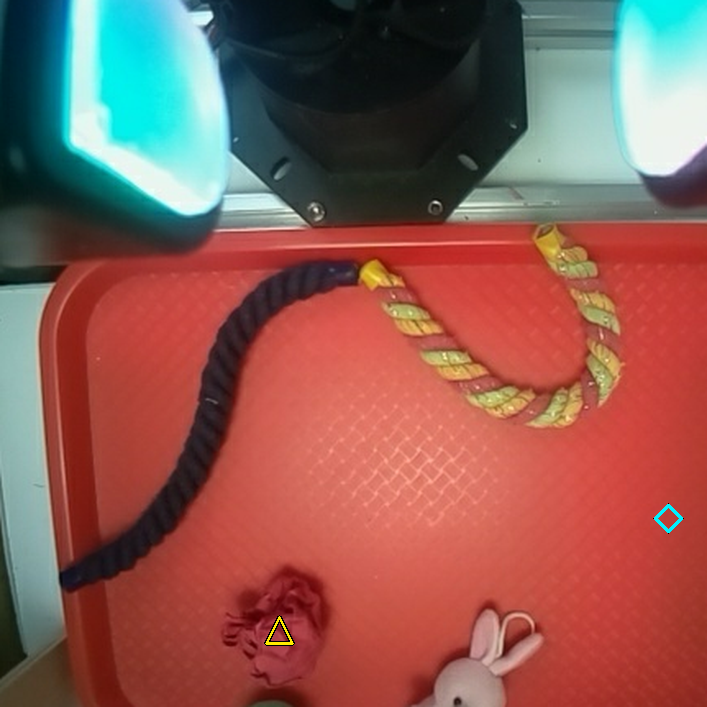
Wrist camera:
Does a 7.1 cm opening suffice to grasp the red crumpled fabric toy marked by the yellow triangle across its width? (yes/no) Yes.
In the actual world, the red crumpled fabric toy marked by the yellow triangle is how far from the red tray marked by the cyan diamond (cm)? Approx. 20.3 cm.
